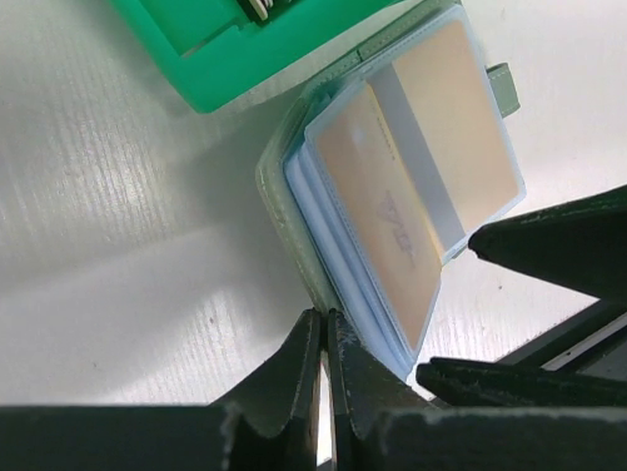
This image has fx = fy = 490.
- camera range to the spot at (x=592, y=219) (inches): 4.8
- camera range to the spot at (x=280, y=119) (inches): 7.1
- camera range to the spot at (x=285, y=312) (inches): 7.5
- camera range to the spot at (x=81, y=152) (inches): 5.9
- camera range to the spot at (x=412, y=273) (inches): 7.2
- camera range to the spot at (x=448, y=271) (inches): 9.2
